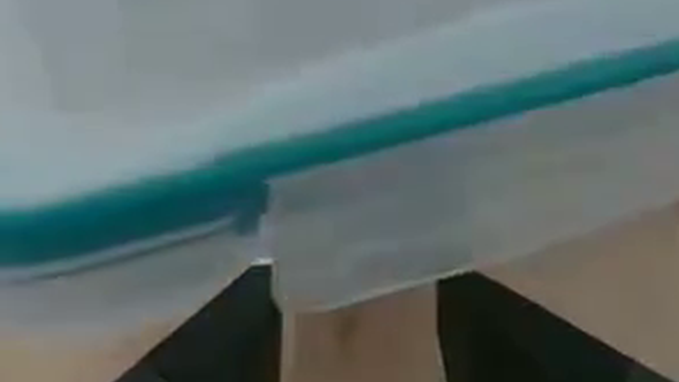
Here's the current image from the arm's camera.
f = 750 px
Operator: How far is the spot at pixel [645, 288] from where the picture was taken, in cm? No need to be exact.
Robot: around 17cm
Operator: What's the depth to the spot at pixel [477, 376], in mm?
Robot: around 91mm
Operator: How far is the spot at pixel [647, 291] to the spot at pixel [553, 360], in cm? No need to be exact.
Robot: around 10cm
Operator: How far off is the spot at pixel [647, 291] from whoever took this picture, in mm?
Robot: around 168mm
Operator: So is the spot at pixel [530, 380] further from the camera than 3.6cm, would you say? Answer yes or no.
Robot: yes
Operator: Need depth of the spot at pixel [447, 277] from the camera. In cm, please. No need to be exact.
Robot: around 10cm
